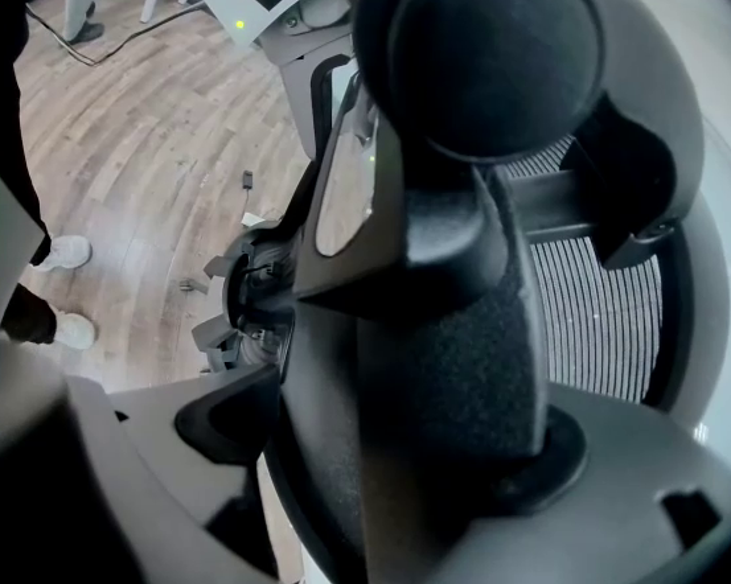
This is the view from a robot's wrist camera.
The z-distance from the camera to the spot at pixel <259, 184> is 87 cm.
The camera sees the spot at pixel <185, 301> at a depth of 65 cm.
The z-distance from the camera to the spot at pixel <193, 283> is 67 cm.
